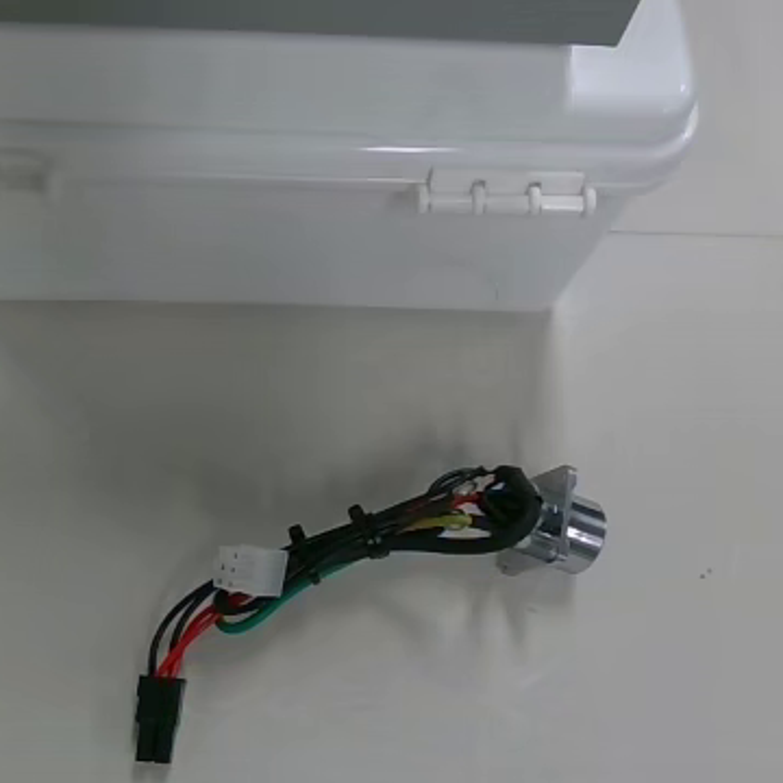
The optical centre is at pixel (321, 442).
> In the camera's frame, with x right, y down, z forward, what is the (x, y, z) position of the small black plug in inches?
(-2.0, 3.2, 10.3)
